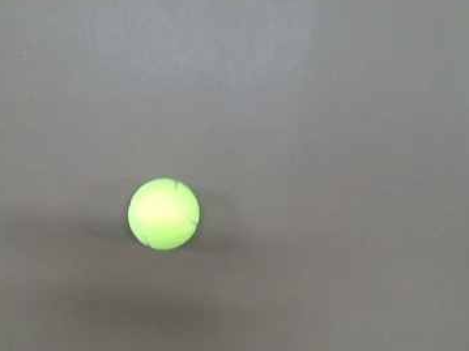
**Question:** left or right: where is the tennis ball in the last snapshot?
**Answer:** left

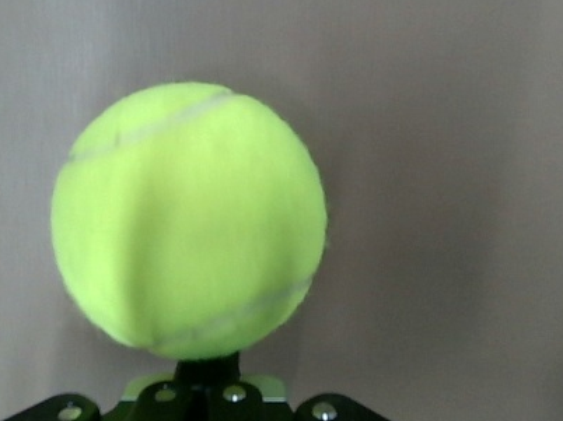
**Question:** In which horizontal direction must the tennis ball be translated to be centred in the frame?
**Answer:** right

